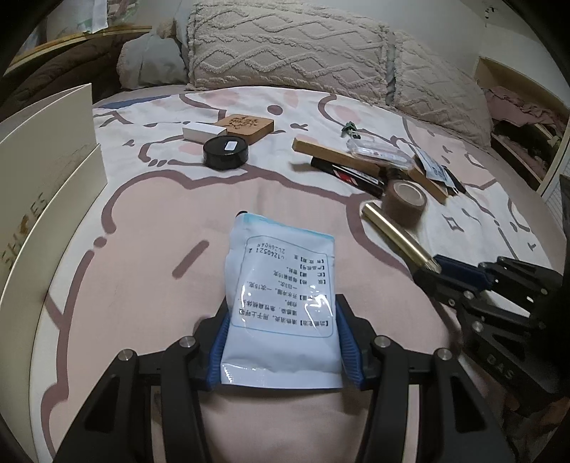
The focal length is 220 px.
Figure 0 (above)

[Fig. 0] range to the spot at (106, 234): 13.3 cm
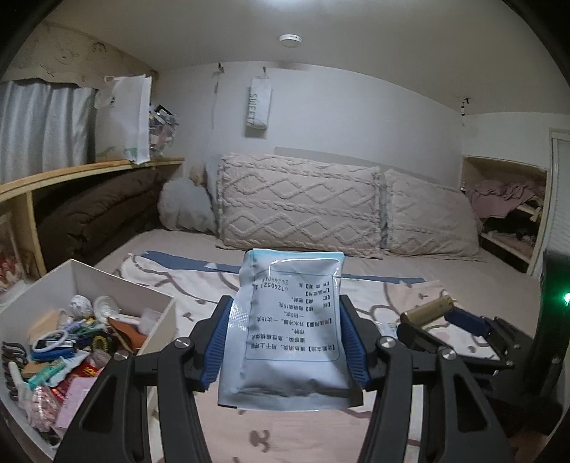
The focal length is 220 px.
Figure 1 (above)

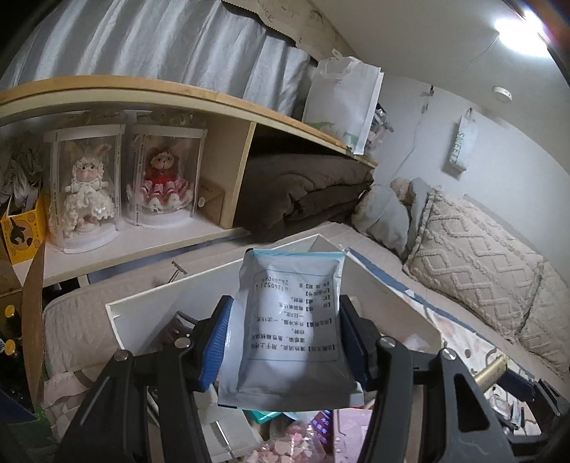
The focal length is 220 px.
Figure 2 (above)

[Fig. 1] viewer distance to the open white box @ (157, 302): 29.6 cm
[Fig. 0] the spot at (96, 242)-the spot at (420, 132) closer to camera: The spot at (96, 242)
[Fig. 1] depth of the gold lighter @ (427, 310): 15.6 cm
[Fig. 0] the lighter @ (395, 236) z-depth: 15.5 cm
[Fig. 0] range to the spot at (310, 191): 18.7 cm
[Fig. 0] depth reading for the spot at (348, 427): 7.6 cm
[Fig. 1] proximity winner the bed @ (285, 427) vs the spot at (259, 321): The spot at (259, 321)
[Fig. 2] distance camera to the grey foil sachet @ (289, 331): 9.9 cm
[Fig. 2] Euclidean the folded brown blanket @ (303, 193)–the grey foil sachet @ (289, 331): 44.1 cm
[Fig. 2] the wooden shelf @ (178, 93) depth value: 23.8 cm
